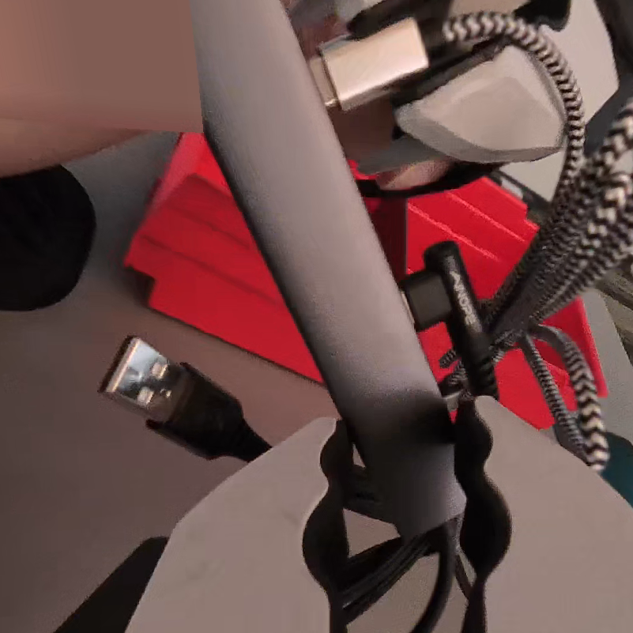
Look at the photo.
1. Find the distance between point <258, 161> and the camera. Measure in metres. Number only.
0.122
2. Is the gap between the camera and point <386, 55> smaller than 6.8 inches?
yes
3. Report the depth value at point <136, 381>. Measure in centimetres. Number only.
12.2
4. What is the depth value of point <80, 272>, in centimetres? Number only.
39.3
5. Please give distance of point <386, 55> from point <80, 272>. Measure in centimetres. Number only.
30.5
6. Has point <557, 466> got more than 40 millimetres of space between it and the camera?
yes
